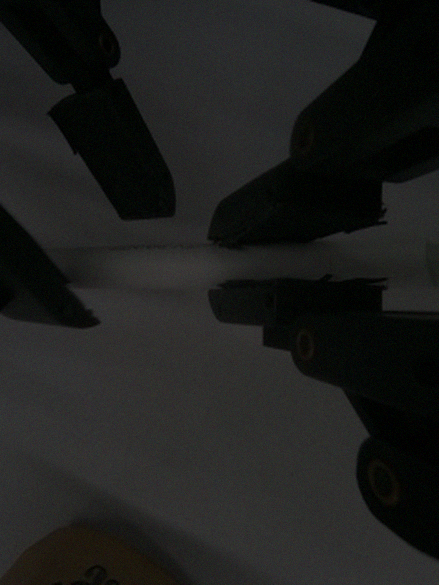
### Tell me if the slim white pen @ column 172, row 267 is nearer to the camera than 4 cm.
Nope

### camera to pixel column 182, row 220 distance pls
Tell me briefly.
I'd say 16.7 cm.

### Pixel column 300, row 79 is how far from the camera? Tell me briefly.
Around 16.5 cm.

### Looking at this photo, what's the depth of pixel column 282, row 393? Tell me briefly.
Estimated at 15.6 cm.

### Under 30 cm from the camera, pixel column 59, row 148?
Yep

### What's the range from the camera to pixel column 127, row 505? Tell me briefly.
Close to 15.9 cm.

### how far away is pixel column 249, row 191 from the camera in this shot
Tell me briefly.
Pixel column 249, row 191 sits about 8.4 cm away.

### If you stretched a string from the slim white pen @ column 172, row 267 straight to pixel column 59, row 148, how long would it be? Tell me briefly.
That's roughly 12.0 cm.

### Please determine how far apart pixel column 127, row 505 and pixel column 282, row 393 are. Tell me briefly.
About 7.9 cm apart.

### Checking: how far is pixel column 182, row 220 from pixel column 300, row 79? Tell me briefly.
Somewhere around 7.6 cm.

